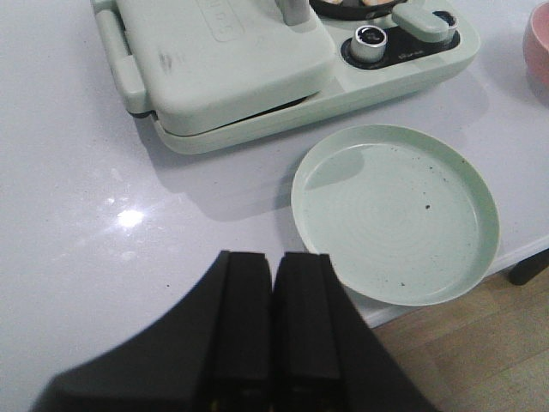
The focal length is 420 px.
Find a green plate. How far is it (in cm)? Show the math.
Pixel: (401, 212)
Endpoints: (299, 166), (491, 262)
Size in pixels = √((491 − 299)² + (262 − 166)²) = 215 px
Physical size ≈ 18.4 cm
Depth = focal length × physical size / size in pixels = 420 × 18.4 / 215 = 35.9 cm
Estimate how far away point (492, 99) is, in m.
0.485
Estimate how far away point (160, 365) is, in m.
0.067
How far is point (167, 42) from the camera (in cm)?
36.4
